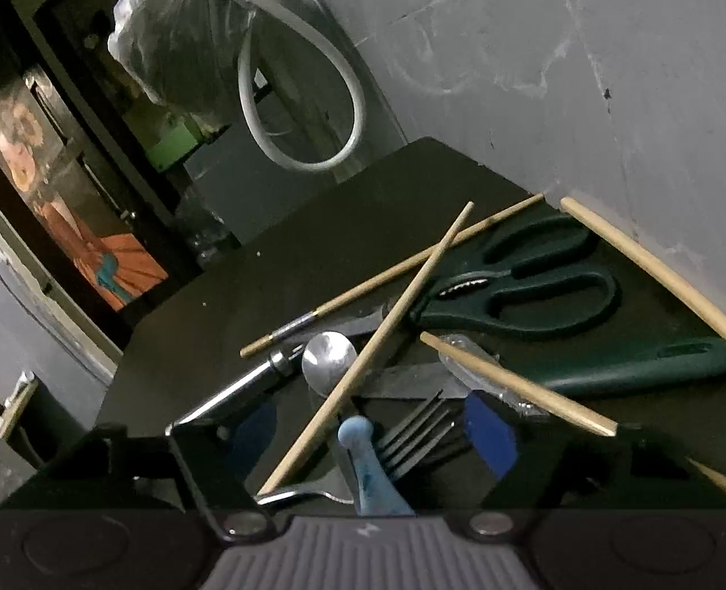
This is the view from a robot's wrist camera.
What's farther from the viewpoint: the surface at (264, 72) or the surface at (257, 368)? Reply in plain English. Answer: When the surface at (264, 72) and the surface at (257, 368) are compared by camera distance, the farther is the surface at (264, 72).
the surface at (222, 350) further than 50 cm from cam
Answer yes or no. Answer: No.
How much distance separates the camera from the surface at (577, 0)? Reply in plain English. Answer: The surface at (577, 0) has a depth from the camera of 10.6 cm.
depth check: the surface at (130, 22) beyond the surface at (582, 56)? Answer yes or no. Answer: Yes.
Tell me the distance between the surface at (264, 72) and the surface at (222, 350). Reply in plain English. Answer: The straight-line distance between the surface at (264, 72) and the surface at (222, 350) is 53.3 cm.
Depth estimate for the surface at (222, 362), please. Reply in plain English. Answer: The camera depth at the surface at (222, 362) is 33.0 cm.
What's the length of the vector from the surface at (582, 56) to the surface at (577, 0)? Reply in plain English. Answer: The segment joining the surface at (582, 56) and the surface at (577, 0) has a length of 2.6 cm.
